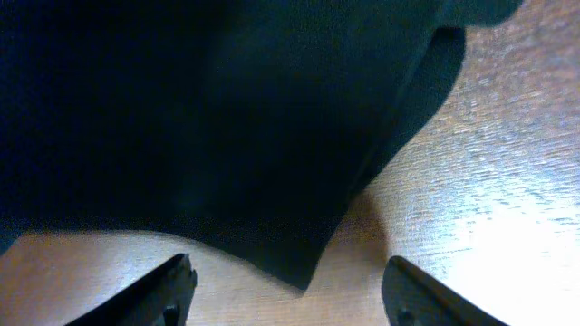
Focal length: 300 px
1. Estimate how far from the lens the spot at (24, 197) is. A rough figure will do. Spell it out.
one hundred twenty-six millimetres
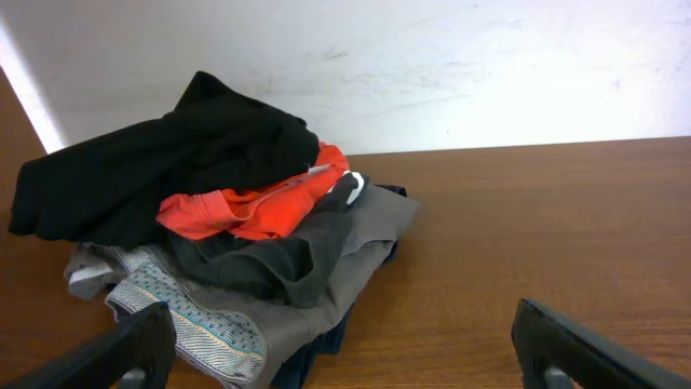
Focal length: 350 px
2. Estimate how far from the lens the spot at (104, 374) is. A rough figure will do. Spell it out.
sixty-eight millimetres
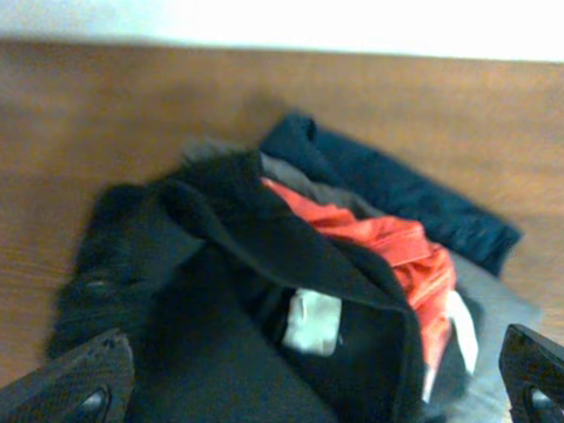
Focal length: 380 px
3. Estimate how far from the lens the spot at (234, 85) is. A rough figure will do. Spell it out.
three hundred eighty-four millimetres
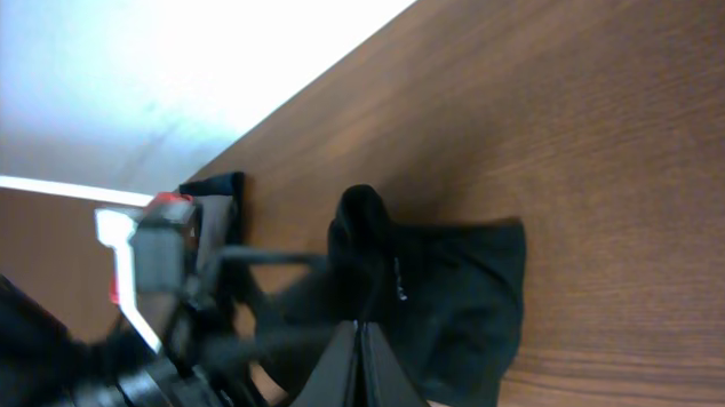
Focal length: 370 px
4. Estimate how far from the lens the spot at (363, 165) is. A rough figure will do. Spell it out.
four hundred sixty-nine millimetres
